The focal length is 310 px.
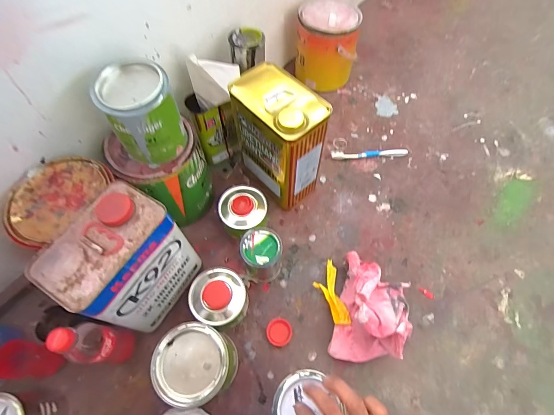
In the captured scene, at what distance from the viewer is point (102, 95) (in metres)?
0.445

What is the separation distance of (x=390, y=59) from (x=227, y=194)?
0.679m

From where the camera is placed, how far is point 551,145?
783mm

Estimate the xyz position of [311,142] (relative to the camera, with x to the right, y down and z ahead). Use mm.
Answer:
(59, -111, 535)

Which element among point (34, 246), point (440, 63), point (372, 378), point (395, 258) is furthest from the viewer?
point (440, 63)

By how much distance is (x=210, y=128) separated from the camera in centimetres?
65.5

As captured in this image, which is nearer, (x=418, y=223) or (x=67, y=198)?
(x=67, y=198)

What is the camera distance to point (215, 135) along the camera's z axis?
680 mm

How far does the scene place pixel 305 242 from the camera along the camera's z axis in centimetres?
67.6

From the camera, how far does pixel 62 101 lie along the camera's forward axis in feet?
1.712

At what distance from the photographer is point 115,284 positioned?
404 millimetres

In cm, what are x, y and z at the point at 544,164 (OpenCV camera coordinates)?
(64.7, -10.4, 75.6)

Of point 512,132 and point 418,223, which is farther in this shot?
point 512,132

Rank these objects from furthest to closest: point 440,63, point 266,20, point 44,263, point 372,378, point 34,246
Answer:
point 440,63 → point 266,20 → point 372,378 → point 34,246 → point 44,263

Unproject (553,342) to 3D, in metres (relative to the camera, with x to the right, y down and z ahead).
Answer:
(0.509, 0.248, 0.574)

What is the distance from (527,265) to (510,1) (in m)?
1.007

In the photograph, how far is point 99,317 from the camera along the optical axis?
16.43 inches

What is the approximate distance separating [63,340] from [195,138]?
370 mm

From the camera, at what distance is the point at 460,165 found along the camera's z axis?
2.501 feet

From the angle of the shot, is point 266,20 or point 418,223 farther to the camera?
point 266,20

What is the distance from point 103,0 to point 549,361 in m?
0.950

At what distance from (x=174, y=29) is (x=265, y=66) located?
0.186 metres

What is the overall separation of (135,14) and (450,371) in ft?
2.659
